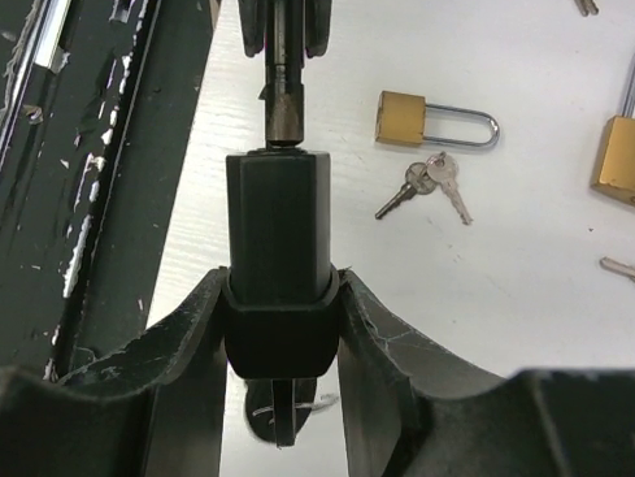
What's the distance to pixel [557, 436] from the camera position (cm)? 3.7
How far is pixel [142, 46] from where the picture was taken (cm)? 30.9
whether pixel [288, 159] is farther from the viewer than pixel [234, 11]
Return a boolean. false
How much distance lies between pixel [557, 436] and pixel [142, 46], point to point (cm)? 33.0
